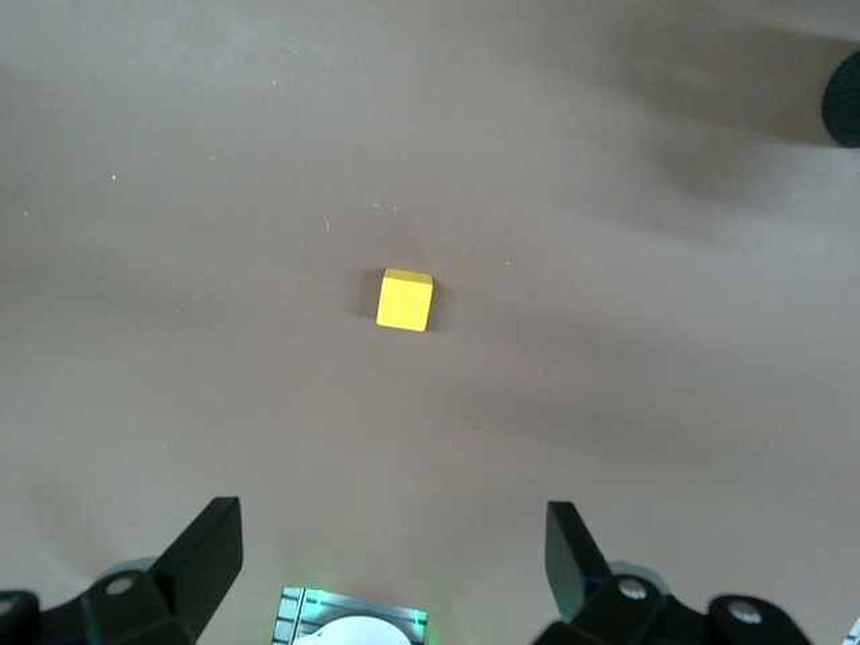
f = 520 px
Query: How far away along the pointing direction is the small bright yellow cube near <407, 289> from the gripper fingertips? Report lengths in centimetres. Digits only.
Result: 35.8
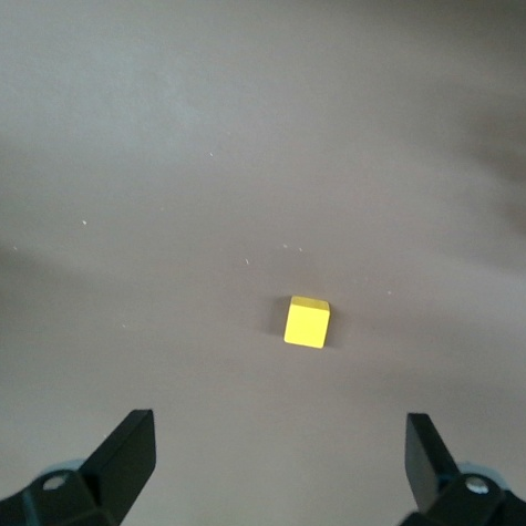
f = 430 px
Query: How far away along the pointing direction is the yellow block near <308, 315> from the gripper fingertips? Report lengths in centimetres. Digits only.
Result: 36.2
